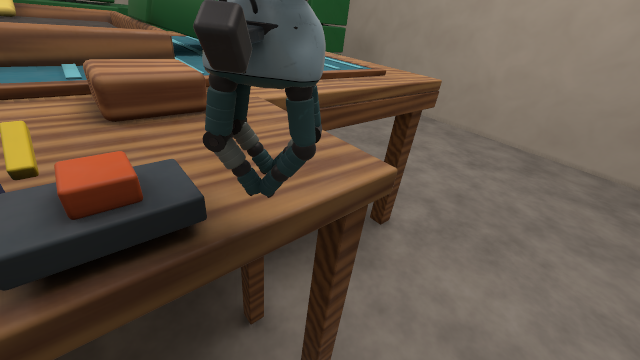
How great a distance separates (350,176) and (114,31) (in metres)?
0.776

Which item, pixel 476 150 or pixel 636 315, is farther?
pixel 476 150

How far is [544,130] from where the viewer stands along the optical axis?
2.854 metres

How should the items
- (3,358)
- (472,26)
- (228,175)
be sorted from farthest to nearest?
(472,26) > (228,175) > (3,358)

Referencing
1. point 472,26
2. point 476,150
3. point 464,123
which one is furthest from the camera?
point 464,123

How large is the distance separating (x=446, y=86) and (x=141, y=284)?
154.08 inches

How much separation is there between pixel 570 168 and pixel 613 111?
58.9 cm

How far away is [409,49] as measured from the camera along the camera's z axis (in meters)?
3.716

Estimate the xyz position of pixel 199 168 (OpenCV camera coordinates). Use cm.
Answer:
(-16.6, -1.6, 37.7)

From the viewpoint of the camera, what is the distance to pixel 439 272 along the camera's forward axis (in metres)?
1.384

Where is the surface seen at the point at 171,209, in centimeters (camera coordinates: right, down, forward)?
(-12.8, 2.6, 23.6)

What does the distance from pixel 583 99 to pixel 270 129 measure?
3.357m

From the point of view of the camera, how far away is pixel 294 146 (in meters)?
0.209

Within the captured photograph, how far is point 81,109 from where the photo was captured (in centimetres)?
51.3

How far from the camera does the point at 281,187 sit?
14.11 inches

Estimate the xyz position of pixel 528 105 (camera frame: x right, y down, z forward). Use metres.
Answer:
(2.213, -0.791, 2.899)

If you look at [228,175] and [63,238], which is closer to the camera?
[63,238]

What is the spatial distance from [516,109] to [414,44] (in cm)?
151.6

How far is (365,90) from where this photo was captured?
948 mm

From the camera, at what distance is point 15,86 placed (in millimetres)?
513

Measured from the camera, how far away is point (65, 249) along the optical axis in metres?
0.197

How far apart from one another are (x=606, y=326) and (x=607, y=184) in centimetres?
197.0

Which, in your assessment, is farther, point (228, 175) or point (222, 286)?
point (222, 286)
